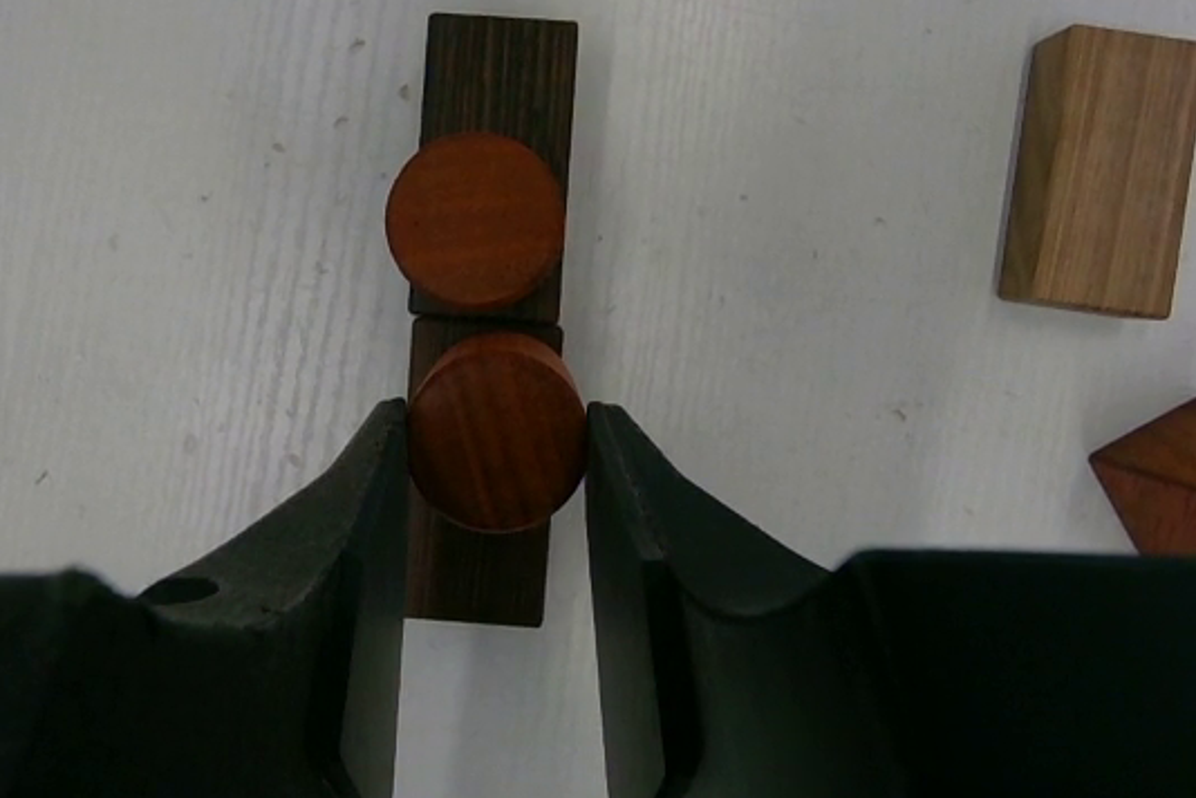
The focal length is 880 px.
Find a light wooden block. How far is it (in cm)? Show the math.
Position in the image: (1112, 99)
Edge pixels: (1083, 308), (1122, 33)
Span in the image = √((1122 − 1083)² + (308 − 33)²) = 278 px
Actual span ≈ 5.7 cm
Depth = focal length × actual span / span in the image = 880 × 5.7 / 278 = 18.0 cm
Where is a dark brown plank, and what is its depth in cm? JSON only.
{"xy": [469, 577], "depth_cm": 16.9}
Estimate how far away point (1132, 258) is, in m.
0.180
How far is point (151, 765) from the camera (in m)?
0.041
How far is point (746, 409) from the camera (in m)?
0.194
